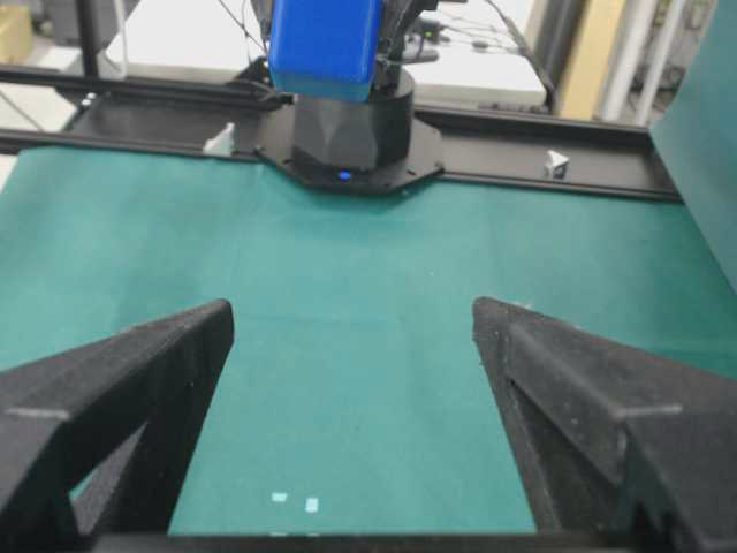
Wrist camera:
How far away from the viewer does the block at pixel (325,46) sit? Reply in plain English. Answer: Its depth is about 27.8 cm.
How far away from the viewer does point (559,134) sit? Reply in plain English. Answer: Its depth is about 85.7 cm.
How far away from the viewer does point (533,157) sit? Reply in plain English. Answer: Its depth is about 81.6 cm.
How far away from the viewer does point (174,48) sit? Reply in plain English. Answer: Its depth is about 98.5 cm.
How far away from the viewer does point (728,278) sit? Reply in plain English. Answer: Its depth is about 66.2 cm.
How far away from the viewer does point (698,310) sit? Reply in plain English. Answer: Its depth is about 63.9 cm.
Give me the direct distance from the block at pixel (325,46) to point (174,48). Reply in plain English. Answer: Around 77.8 cm.
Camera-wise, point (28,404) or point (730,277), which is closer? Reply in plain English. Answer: Point (28,404), I think.
